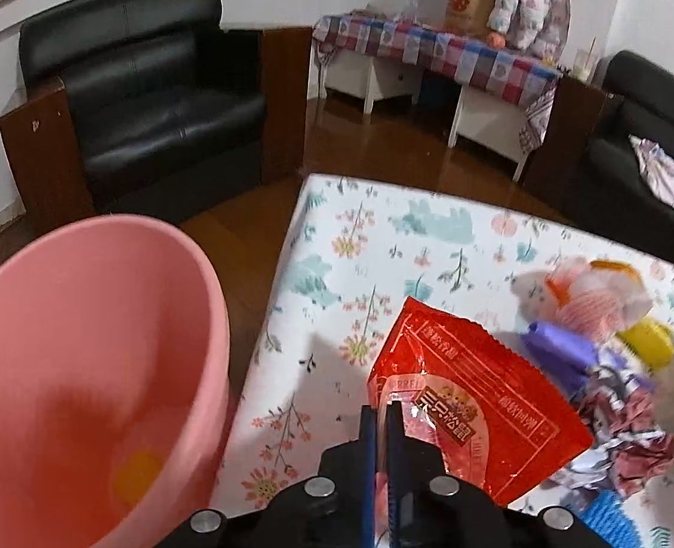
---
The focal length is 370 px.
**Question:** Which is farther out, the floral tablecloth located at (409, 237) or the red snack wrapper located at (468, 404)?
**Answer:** the floral tablecloth

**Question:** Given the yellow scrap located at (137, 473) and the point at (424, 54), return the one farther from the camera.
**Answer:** the point at (424, 54)

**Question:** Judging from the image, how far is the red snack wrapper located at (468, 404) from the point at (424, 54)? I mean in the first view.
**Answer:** approx. 1663 mm

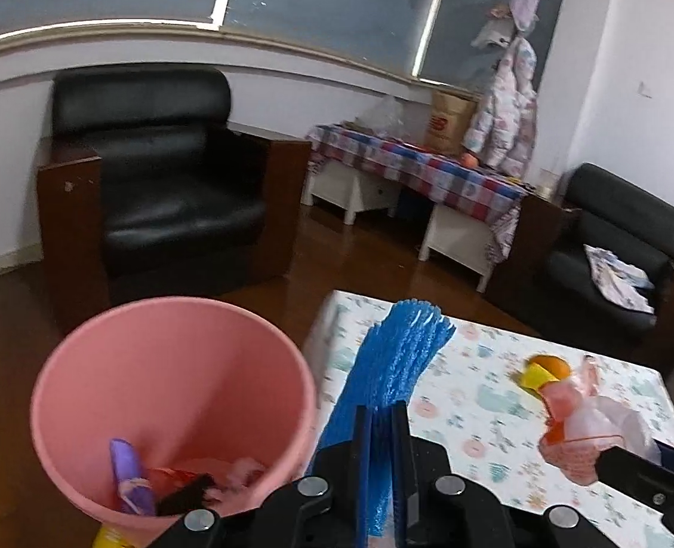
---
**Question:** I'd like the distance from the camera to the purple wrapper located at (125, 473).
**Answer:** approx. 281 mm

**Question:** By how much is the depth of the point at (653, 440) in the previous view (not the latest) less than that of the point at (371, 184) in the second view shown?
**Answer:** 1981 mm

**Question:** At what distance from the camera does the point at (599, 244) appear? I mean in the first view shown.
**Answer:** approx. 280 mm

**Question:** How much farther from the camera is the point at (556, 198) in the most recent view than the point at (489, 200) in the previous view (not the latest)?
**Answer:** 476 mm

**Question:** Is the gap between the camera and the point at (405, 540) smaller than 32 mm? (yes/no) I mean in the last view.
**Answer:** no

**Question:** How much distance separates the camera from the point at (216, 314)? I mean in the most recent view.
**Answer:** approx. 328 mm

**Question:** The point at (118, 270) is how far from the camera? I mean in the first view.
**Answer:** approx. 231 mm

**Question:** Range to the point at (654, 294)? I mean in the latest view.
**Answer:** approx. 1171 mm

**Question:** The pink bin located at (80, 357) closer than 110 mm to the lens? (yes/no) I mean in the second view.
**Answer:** no

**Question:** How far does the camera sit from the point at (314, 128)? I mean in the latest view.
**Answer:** approx. 2092 mm

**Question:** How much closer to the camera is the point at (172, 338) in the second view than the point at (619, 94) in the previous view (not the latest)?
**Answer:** 845 mm

